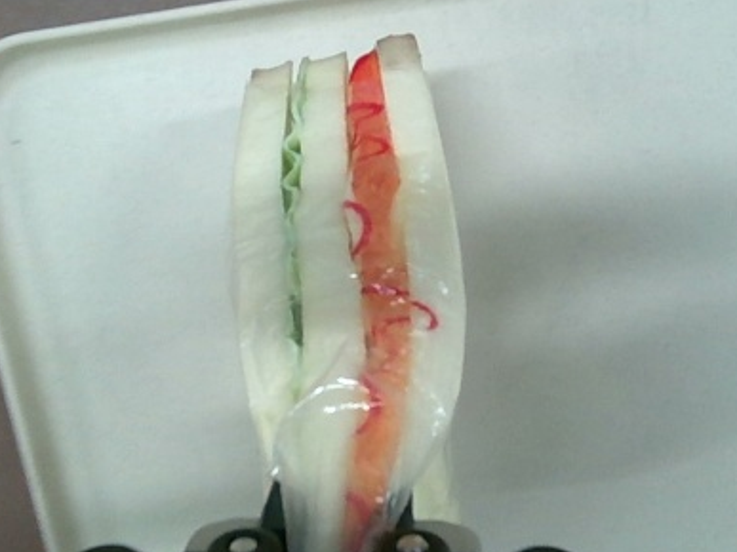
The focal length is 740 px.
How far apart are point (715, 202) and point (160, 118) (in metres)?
0.192

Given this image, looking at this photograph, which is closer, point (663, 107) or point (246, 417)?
point (663, 107)

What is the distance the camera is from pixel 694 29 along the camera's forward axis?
240mm

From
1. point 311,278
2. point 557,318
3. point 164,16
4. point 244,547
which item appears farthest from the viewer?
point 557,318

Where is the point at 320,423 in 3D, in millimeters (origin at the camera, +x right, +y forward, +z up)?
(-9, 147, -29)

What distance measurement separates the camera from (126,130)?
0.248m

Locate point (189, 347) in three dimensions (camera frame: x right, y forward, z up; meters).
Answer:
(-0.062, 0.262, -0.025)

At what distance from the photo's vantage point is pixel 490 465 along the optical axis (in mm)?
270

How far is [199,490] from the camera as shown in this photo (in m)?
0.272

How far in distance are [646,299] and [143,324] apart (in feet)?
0.580

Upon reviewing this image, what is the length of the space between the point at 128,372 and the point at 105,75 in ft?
0.333

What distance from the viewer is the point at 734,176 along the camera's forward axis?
0.819ft

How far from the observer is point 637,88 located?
244 millimetres

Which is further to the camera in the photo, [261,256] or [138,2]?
[138,2]

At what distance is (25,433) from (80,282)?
0.056m

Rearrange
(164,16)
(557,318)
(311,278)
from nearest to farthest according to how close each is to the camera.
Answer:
(311,278), (164,16), (557,318)

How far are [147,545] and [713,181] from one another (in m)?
0.241

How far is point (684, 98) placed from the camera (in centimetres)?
24.5

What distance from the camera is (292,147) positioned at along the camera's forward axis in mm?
173

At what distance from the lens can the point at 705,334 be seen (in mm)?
261

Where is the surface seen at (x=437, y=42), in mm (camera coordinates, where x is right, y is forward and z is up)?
(23, 242, 77)

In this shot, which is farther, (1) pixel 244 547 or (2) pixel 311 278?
(2) pixel 311 278

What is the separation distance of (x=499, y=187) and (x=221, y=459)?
0.138 meters
